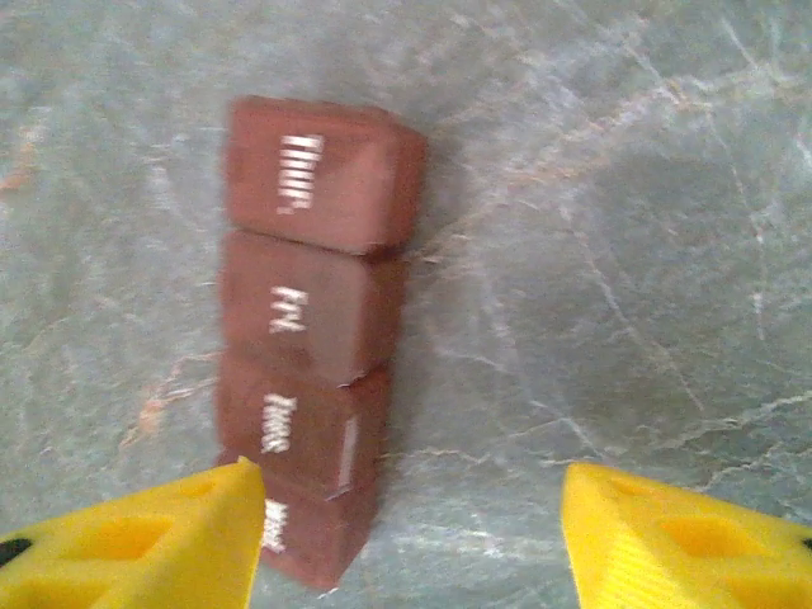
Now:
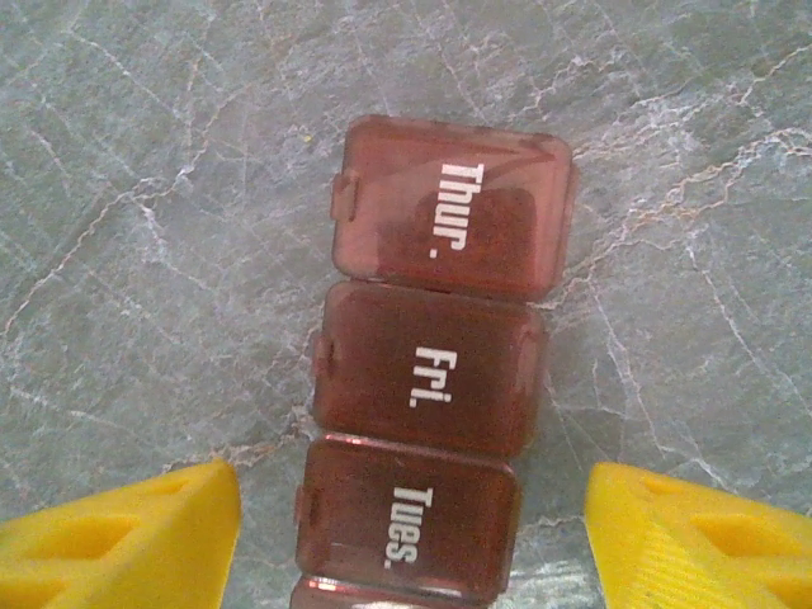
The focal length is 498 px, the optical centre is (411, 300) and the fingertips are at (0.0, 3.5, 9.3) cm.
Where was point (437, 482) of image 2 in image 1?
[298, 391]
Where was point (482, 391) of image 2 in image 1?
[327, 325]
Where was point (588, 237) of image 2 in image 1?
[466, 196]
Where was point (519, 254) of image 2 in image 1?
[348, 214]
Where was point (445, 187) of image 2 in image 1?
[296, 156]
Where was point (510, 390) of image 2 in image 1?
[348, 325]
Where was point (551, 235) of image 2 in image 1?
[375, 199]
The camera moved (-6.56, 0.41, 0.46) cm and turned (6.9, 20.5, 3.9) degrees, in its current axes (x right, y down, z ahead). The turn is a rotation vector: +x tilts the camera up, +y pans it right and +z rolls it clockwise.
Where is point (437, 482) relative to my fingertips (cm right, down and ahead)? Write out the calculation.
In image 1: (298, 391)
Lens distortion: small
With the camera's turn undone = (298, 391) rotated by (-6.9, -20.5, -3.9) degrees = (86, 492)
Shift in x = 86 - 437 = -351 px
Pixels from centre = 86 - 411 = -325 px
Depth = (focal length · move right - pixels from centre · move ahead) / shift = (498 · (-6.56) - (-325) · 0.46) / (-351) = (-3266.88 - (-149.5)) / (-351) = -3117.38 / (-351) = 8.9 cm
Right of the camera = (x - centre x) · depth / focal length = (437 - 411) · 8.9 / 498 = 0.5 cm
Down from the camera = (y - centre y) · depth / focal length = (482 - 300) · 8.9 / 498 = 3.3 cm
From the fingertips = (right, down, depth) - fingertips = (0.5, 3.3, 8.9) - (0.0, 3.5, 9.3) = (0.5, -0.2, -0.4) cm
Would the fingertips close on that exact spot? yes
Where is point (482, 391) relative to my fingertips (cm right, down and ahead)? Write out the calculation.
In image 1: (327, 325)
Lens distortion: small
With the camera's turn undone = (327, 325) rotated by (-6.9, -20.5, -3.9) degrees = (124, 408)
Shift in x = 124 - 482 = -358 px
Pixels from centre = 124 - 411 = -287 px
Depth = (focal length · move right - pixels from centre · move ahead) / shift = (498 · (-6.56) - (-287) · 0.46) / (-358) = (-3266.88 - (-132.02)) / (-358) = -3134.86 / (-358) = 8.8 cm
Right of the camera = (x - centre x) · depth / focal length = (482 - 411) · 8.8 / 498 = 1.3 cm
Down from the camera = (y - centre y) · depth / focal length = (391 - 300) · 8.8 / 498 = 1.6 cm
From the fingertips = (right, down, depth) - fingertips = (1.3, 1.6, 8.8) - (0.0, 3.5, 9.3) = (1.3, -1.9, -0.5) cm
Would the fingertips close on that exact spot? no
